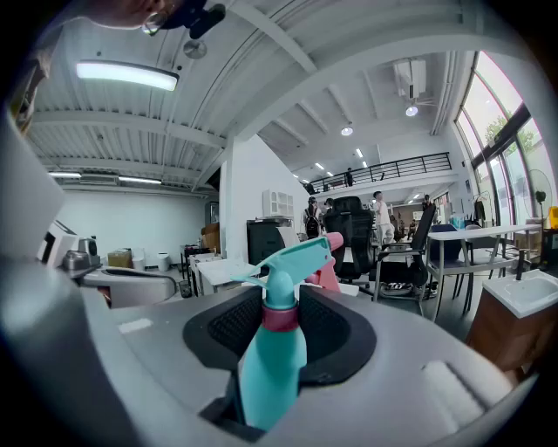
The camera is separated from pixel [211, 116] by 153.1 cm.
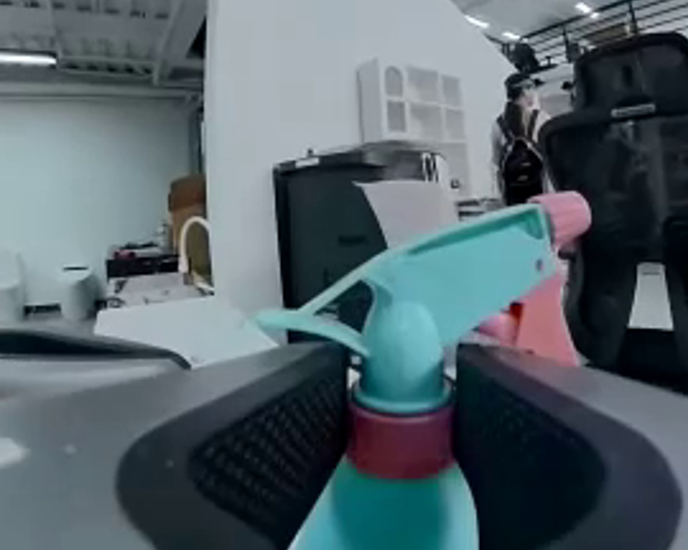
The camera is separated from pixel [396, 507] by 10.5 cm.
